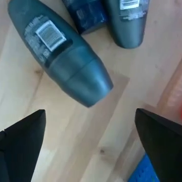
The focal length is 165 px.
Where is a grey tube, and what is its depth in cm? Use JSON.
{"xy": [59, 50], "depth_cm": 13.2}
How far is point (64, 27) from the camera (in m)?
0.135
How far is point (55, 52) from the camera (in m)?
0.132
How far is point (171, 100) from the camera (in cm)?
19.0
